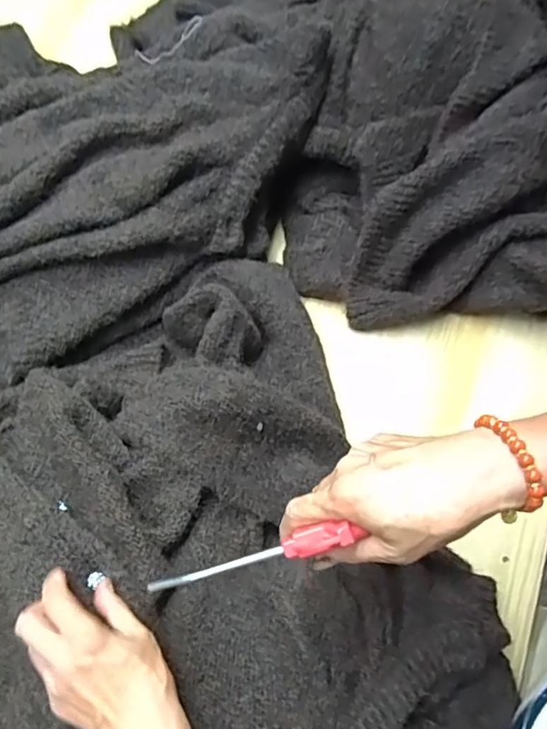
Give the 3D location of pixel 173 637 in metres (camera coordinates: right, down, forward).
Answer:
(-0.081, 0.222, 0.409)

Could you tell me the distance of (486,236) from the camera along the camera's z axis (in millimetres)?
651

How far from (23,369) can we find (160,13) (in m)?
0.557

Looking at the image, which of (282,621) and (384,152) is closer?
(282,621)

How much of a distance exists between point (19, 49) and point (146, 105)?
10.91 inches

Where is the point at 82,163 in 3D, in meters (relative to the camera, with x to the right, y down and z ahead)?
(-0.200, -0.197, 0.584)

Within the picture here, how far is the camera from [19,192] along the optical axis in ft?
1.773

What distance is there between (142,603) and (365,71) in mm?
591

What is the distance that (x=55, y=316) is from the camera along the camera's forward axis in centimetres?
55.9

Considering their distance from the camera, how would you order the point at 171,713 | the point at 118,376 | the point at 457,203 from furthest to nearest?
the point at 457,203
the point at 118,376
the point at 171,713

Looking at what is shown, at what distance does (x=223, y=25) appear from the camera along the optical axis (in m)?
0.667

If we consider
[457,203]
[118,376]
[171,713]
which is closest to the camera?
[171,713]

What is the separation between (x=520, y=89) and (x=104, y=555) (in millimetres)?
628

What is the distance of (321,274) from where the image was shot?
68.1 centimetres

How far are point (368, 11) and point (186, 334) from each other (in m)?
0.385

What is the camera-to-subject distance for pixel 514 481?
1.068ft

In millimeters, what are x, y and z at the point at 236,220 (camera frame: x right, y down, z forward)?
(-46, -142, 613)

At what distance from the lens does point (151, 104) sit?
62.3 centimetres

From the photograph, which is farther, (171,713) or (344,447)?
(344,447)

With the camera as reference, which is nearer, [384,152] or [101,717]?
[101,717]

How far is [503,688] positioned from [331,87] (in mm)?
619

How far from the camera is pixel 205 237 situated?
1.973ft

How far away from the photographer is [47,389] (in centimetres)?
45.6
